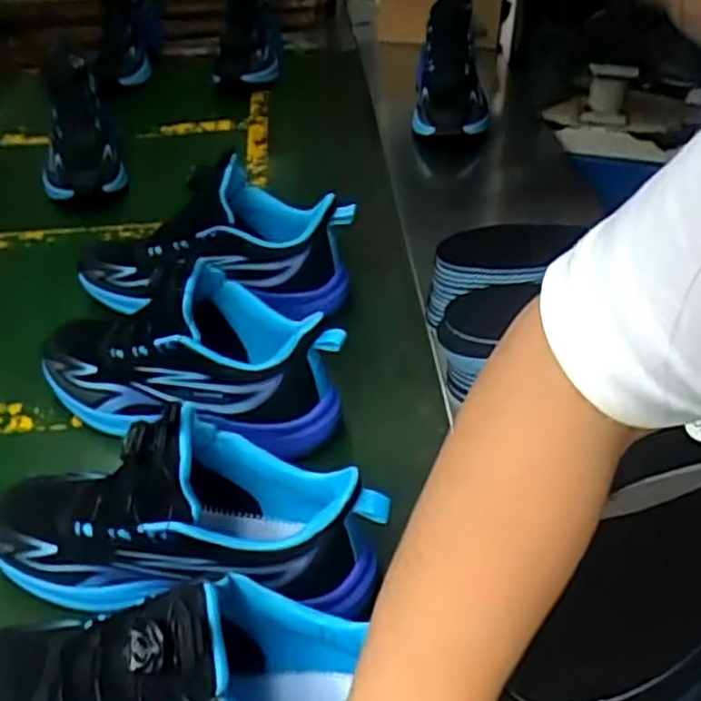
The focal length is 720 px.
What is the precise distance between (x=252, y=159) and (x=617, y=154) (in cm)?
76.8

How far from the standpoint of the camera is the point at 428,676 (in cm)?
25.0

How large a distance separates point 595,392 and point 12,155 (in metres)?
1.255

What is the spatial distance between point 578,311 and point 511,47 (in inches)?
51.70

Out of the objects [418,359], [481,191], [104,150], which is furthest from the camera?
[481,191]

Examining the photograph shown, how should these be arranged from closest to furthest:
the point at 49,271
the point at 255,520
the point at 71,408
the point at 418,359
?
1. the point at 255,520
2. the point at 71,408
3. the point at 418,359
4. the point at 49,271

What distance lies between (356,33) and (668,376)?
5.344ft

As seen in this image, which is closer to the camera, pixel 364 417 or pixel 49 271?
pixel 364 417

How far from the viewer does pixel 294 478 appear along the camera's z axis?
0.481 m

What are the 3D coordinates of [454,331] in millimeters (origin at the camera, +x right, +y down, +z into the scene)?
(87, -16, 597)

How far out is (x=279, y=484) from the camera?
490mm

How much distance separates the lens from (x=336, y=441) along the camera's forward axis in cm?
64.2

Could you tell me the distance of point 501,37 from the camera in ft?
4.380

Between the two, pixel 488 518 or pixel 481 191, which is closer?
pixel 488 518

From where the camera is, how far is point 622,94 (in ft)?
4.575

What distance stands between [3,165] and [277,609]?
3.718 feet

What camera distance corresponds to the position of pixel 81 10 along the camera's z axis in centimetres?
185.7

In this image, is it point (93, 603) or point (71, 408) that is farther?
point (71, 408)

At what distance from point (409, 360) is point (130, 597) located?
0.344m

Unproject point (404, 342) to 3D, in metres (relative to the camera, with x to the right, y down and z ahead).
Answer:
(0.056, -0.008, 0.738)

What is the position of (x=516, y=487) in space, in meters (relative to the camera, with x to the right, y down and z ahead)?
(0.056, 0.046, 0.240)

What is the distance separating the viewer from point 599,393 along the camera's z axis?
22.4 centimetres

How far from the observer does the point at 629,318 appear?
0.216 metres
